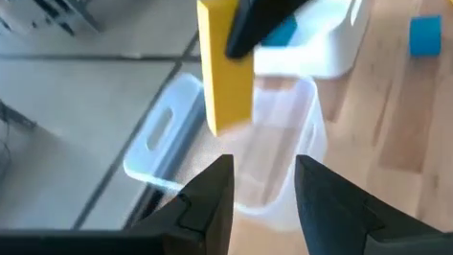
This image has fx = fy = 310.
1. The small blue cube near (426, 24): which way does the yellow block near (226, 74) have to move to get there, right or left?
right
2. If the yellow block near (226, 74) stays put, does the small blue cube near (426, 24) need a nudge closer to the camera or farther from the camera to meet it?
closer
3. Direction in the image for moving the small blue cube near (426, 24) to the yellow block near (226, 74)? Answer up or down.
down
